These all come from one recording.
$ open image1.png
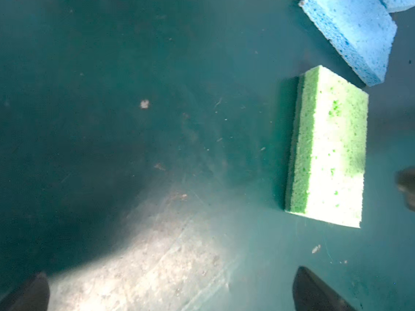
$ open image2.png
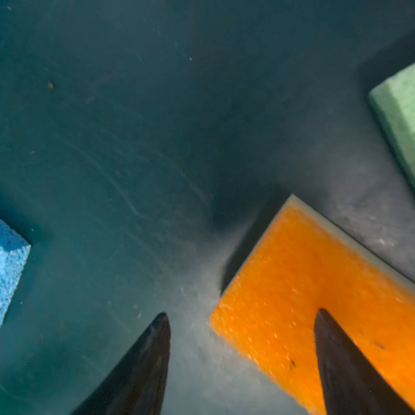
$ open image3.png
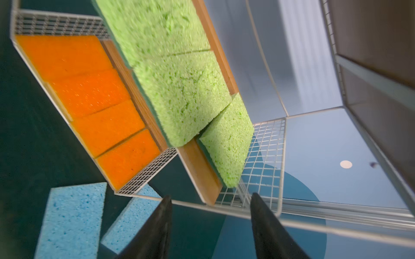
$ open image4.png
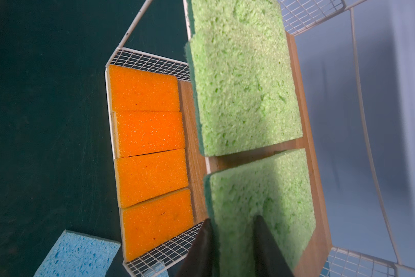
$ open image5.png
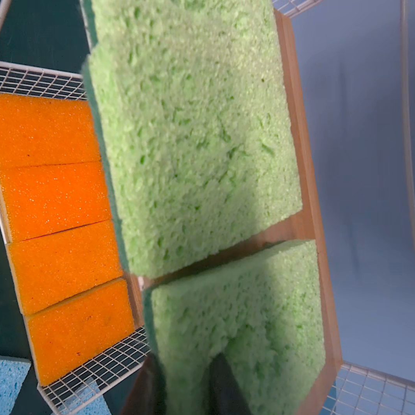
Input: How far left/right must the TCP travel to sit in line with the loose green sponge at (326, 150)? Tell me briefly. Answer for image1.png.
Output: About 12.4 cm to the right.
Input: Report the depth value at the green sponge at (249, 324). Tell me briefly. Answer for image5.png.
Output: Approximately 10.4 cm.
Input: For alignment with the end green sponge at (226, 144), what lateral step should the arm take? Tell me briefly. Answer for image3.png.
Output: I'd say 2.5 cm to the right.
